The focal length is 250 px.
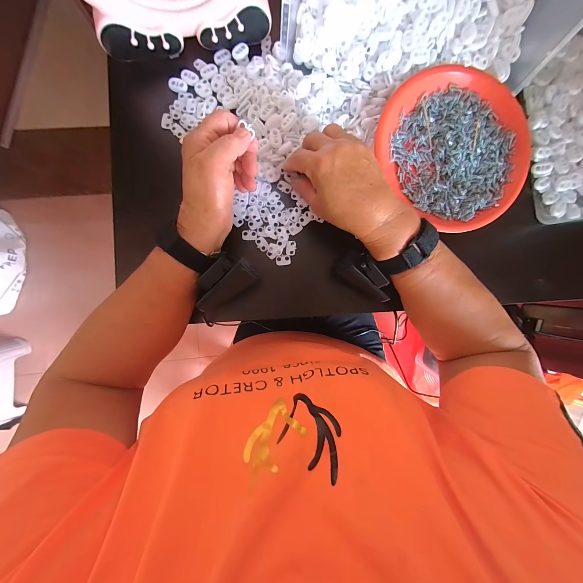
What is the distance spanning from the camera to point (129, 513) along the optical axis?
15.2 centimetres

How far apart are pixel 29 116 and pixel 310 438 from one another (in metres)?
1.689

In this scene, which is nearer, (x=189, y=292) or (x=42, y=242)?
(x=189, y=292)

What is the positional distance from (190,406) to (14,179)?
1.540 meters

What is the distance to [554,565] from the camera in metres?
0.123

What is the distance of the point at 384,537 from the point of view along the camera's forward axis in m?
0.141

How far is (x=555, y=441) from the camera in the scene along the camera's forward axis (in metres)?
0.186

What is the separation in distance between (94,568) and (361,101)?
1.509 ft

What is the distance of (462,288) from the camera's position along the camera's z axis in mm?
263

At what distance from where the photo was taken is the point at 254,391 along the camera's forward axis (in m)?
0.236

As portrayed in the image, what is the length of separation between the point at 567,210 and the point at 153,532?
55.0cm

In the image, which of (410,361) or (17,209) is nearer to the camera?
(410,361)

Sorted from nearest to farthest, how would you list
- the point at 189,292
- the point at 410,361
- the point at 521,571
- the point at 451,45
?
the point at 521,571
the point at 189,292
the point at 451,45
the point at 410,361

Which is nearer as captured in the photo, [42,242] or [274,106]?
[274,106]

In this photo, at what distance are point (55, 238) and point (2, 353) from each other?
1.748 ft

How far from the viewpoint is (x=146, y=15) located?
27.8cm

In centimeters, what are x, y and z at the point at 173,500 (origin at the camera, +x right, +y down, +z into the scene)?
(-7.4, 13.0, 15.7)

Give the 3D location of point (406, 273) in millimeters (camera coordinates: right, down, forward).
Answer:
(122, -19, 266)

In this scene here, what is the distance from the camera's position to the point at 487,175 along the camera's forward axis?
0.324 metres

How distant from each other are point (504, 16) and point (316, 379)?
18.27 inches

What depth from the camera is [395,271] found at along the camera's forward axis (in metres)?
0.273

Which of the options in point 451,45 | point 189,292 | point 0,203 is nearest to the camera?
point 189,292

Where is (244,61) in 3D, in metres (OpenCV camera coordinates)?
(-0.060, -0.293, 0.320)
